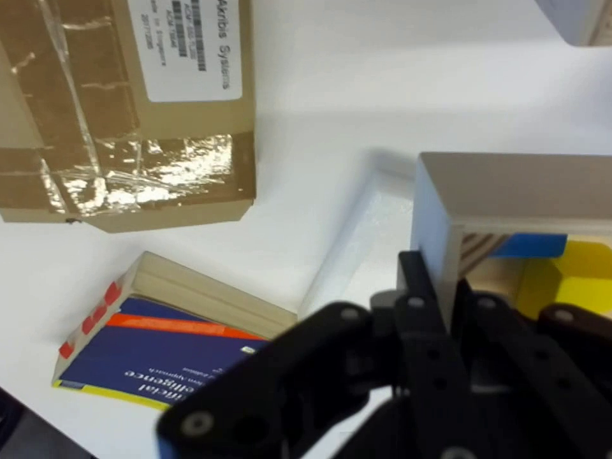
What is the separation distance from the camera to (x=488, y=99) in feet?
1.062

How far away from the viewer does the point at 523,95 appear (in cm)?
32.0

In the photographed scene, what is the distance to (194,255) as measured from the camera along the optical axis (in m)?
0.459

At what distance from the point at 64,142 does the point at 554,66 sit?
0.309m

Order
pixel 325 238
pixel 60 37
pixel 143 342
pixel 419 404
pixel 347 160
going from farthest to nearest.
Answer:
pixel 143 342, pixel 325 238, pixel 347 160, pixel 60 37, pixel 419 404

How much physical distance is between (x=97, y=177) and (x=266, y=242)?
0.179 meters

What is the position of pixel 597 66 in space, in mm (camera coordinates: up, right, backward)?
(110, 196, -302)

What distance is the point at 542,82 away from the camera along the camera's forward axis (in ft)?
1.026

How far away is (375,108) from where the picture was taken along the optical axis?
0.333 m

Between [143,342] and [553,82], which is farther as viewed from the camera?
[143,342]

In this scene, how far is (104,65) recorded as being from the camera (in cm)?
24.5

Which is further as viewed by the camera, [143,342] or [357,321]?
[143,342]

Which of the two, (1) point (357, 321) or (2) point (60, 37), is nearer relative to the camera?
(1) point (357, 321)

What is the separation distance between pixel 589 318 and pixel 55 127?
0.268 m

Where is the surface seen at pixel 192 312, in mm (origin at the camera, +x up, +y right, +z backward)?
(-79, -107, -455)

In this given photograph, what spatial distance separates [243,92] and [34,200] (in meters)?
0.146

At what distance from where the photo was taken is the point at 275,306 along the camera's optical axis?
0.518 m

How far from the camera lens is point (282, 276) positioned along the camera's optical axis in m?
0.480

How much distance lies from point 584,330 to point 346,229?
1.020ft

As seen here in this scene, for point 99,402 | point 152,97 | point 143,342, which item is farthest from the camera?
point 99,402

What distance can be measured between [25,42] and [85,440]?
77.8cm

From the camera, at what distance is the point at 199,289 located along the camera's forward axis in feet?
1.539

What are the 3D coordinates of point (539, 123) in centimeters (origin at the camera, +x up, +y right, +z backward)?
(7.9, 17.3, -33.7)
